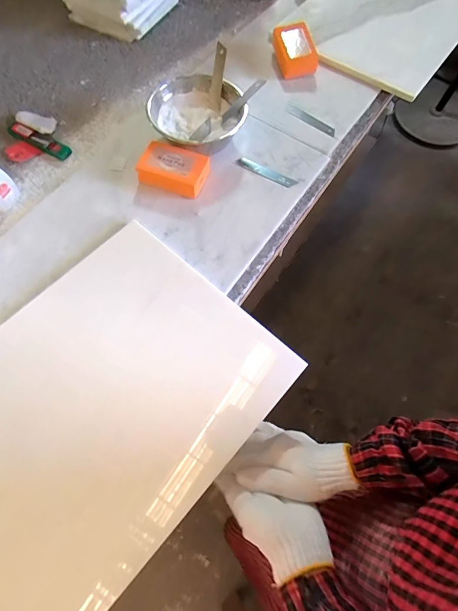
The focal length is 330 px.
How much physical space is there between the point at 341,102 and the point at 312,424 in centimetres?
95.6

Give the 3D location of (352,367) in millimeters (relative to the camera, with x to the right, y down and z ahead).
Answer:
(472, 237, 1265)

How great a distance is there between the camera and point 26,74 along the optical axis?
0.62 m

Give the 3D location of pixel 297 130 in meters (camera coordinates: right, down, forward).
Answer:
(0.115, -0.294, 0.557)

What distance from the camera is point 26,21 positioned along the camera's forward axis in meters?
0.69

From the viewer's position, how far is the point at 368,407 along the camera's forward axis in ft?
3.89

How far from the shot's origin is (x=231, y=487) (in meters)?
0.38

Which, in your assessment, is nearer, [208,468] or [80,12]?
[208,468]

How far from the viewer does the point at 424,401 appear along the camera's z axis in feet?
3.96

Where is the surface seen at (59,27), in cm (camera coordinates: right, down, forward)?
(-35.0, -57.2, 68.4)

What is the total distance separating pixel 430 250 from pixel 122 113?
129.5 centimetres

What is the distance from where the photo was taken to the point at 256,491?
1.221 ft

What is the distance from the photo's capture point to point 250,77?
0.62 m

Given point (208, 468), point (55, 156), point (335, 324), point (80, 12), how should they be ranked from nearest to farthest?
point (208, 468), point (55, 156), point (80, 12), point (335, 324)

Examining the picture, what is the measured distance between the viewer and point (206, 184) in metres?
0.49

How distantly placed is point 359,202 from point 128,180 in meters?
1.32

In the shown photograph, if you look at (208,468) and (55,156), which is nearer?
(208,468)

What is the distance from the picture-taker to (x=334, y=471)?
367 millimetres

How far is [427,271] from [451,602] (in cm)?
138.8

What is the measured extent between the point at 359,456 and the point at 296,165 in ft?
1.39

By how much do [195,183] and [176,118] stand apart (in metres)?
0.14

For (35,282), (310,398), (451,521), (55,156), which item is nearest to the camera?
(451,521)

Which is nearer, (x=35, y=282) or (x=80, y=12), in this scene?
(x=35, y=282)
